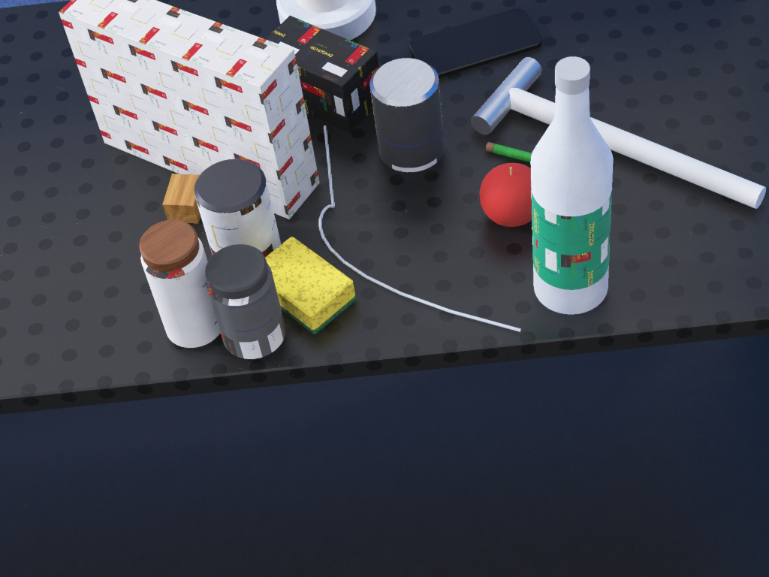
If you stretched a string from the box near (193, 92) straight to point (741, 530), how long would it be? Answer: 1.03 m
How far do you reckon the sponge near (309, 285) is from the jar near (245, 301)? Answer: 0.10 m
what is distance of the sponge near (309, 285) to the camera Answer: 1.48 m
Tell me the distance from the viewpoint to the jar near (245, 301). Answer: 1.40 m
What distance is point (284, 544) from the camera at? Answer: 2.09 m
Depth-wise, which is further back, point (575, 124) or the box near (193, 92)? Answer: The box near (193, 92)
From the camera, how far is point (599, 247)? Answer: 1.40 m
